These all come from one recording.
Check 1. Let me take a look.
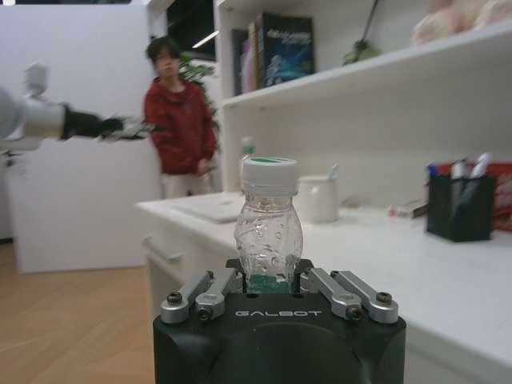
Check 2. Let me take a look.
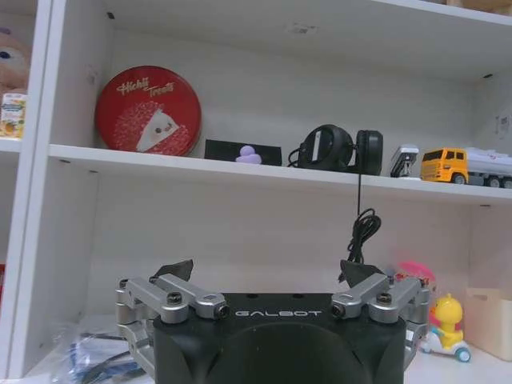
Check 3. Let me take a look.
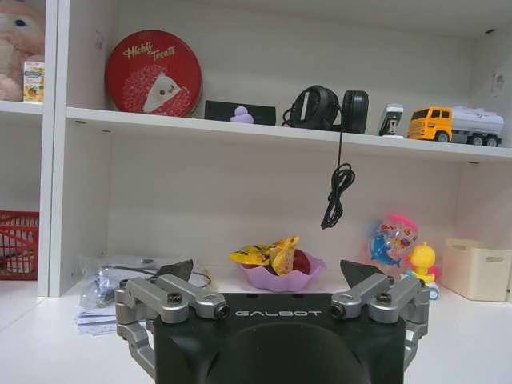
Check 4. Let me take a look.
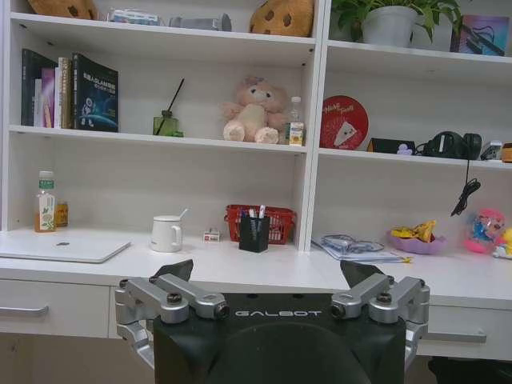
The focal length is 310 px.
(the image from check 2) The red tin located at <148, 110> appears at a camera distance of 656 millimetres.
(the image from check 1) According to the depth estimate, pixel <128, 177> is 2327 millimetres from the camera.
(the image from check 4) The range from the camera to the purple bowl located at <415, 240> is 1092 millimetres.
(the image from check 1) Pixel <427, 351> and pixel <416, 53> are 539 millimetres apart.
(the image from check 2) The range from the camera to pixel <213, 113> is 752 millimetres.
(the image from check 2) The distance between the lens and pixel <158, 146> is 654 millimetres.
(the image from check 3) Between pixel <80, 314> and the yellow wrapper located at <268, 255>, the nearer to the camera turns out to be pixel <80, 314>.
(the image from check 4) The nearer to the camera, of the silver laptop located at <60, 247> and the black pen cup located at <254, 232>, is the silver laptop.
